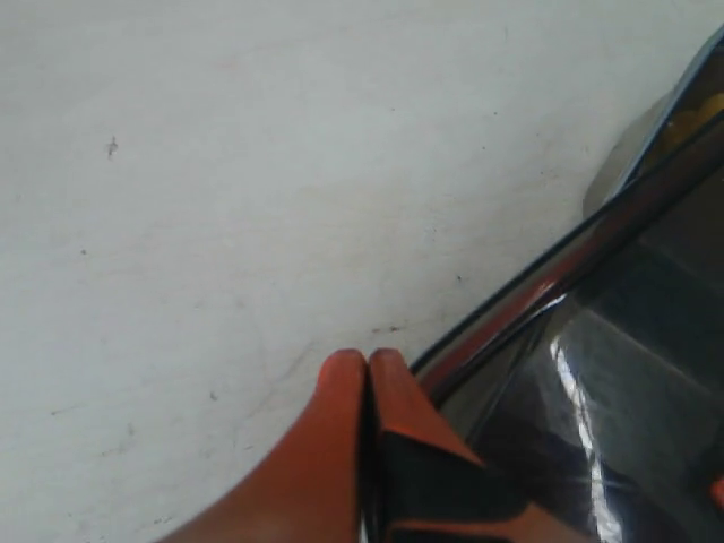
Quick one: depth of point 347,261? around 204 mm
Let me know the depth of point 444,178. around 214 mm
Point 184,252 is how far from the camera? around 197 mm
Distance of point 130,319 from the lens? around 192 mm
